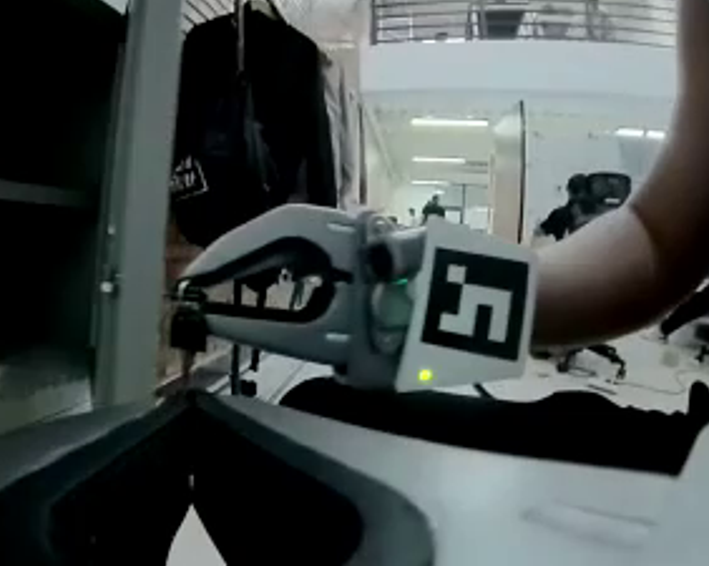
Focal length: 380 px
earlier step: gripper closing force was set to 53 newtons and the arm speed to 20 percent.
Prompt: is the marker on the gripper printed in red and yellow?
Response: no, it's black and white

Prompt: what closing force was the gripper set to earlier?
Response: 53 newtons

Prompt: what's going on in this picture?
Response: someone's arm reaches in with a grey gripper that has a square marker on it, next to an open cabinet, with dark clothes hanging behind and a bright white room in the background.

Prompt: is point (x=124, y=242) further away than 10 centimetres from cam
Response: yes

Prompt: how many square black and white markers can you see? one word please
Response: one

